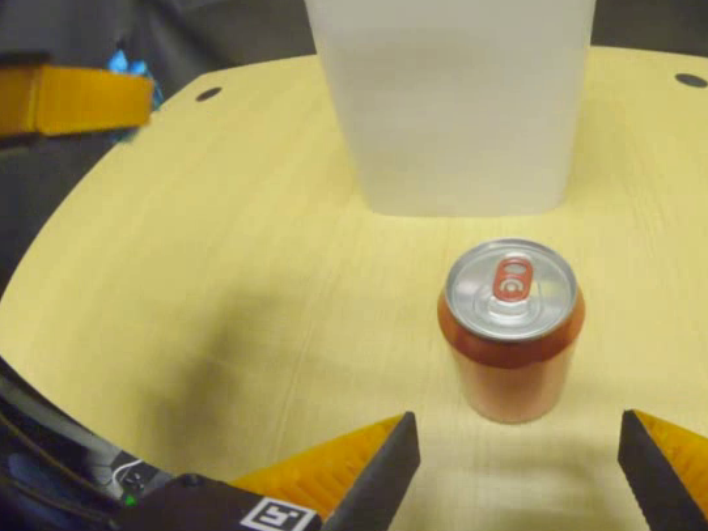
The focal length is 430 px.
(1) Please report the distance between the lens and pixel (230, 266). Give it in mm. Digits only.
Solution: 376
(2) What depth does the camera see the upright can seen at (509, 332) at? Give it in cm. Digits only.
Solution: 14.9
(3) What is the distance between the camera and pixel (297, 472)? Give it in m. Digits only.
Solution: 0.115
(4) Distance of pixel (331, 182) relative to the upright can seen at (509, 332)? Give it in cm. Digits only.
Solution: 30.7
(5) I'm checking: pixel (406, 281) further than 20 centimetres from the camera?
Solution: Yes
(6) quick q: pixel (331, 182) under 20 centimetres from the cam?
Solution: No
